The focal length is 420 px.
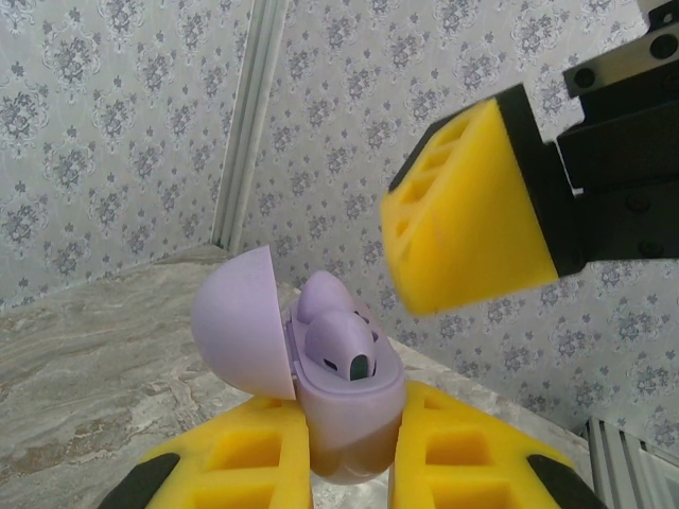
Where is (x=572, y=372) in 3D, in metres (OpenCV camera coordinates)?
(0.357, 0.184, 0.647)

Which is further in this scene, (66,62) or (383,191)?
(383,191)

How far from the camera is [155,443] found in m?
0.40

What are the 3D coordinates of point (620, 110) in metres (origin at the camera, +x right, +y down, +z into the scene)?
(0.084, -0.044, 0.125)

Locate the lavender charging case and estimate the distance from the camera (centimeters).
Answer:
(350,407), 7.0 centimeters

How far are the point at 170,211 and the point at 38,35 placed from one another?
1.044ft

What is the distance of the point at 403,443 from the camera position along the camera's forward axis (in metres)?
0.07

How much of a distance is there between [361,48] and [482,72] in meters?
0.20

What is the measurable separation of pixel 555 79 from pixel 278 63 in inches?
17.58

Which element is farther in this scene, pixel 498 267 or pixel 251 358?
pixel 498 267

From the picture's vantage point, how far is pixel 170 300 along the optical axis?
60.9cm

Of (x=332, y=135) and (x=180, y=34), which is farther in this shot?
(x=332, y=135)

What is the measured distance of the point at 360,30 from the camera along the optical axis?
2.151 feet

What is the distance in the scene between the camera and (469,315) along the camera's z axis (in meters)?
0.69

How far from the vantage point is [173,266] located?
2.276 ft

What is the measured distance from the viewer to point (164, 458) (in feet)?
0.20

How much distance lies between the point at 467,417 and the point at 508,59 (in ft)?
2.06

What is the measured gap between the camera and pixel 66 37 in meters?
0.46
